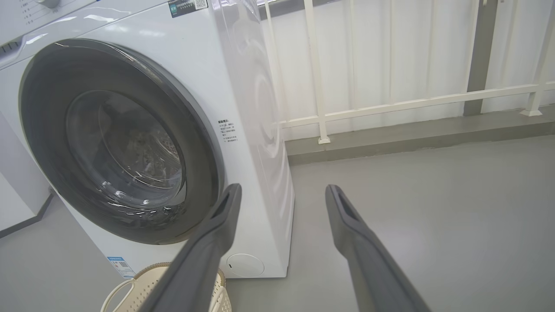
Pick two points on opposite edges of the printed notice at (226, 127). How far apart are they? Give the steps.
True size ~ 4.5 cm
Opposite edges: (225, 119), (230, 141)
Size in pixels = sqrt((230 - 225)**2 + (141 - 119)**2) = 23 px
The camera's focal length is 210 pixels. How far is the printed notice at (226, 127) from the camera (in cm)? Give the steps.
Depth = focal length * true size / size in pixels = 210 * 4.5 / 23 = 41.1 cm
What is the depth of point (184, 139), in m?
0.416
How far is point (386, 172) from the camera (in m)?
1.056
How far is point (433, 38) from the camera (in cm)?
105.7
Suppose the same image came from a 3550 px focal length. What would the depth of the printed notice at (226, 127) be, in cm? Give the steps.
Depth = focal length * true size / size in pixels = 3550 * 4.5 / 23 = 694.6 cm
